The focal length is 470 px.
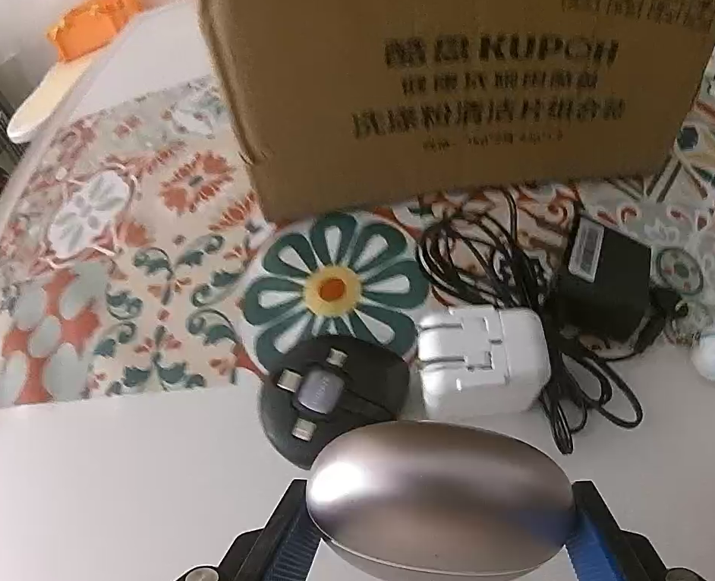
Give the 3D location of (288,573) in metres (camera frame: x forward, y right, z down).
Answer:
(0.082, -0.016, 0.057)

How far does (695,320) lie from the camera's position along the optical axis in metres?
0.189

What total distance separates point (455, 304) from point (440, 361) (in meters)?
0.066

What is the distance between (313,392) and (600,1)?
0.196m

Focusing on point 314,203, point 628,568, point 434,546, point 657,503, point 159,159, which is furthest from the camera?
point 159,159

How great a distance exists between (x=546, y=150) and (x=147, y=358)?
0.226 m

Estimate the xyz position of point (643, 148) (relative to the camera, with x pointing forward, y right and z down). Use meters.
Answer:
(0.222, 0.156, -0.089)

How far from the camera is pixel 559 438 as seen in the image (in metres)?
0.159

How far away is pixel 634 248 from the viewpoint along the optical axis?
0.609ft

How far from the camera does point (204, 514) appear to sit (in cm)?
17.2

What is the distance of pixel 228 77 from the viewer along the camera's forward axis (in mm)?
166

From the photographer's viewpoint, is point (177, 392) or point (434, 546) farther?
point (177, 392)

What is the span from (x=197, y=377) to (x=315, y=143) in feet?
0.386

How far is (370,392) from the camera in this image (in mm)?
166

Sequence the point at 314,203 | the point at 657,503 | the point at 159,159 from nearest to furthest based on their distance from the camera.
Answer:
the point at 657,503, the point at 314,203, the point at 159,159

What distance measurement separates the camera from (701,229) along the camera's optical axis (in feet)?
0.725

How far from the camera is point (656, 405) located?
0.556 ft

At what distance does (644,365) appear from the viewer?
181 mm

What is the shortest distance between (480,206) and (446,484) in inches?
7.15

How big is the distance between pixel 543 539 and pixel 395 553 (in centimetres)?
3.3

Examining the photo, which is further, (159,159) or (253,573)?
(159,159)

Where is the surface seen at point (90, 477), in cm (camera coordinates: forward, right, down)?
(18.8, -13.4, 8.2)

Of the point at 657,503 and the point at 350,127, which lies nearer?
the point at 657,503
